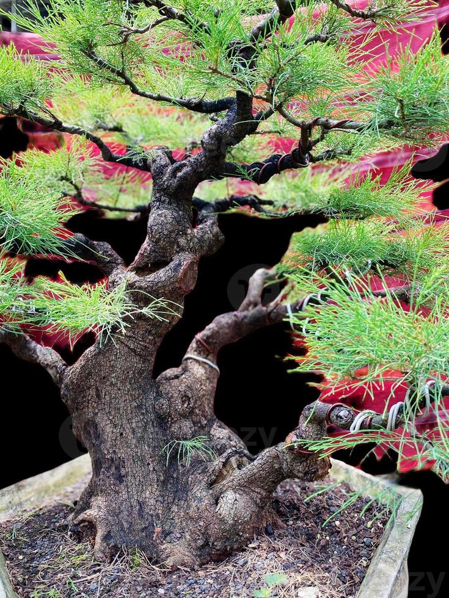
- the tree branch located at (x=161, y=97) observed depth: 85.6 cm
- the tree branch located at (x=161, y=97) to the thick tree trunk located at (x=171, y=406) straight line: 36.1 cm
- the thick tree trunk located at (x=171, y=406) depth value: 98.2 cm
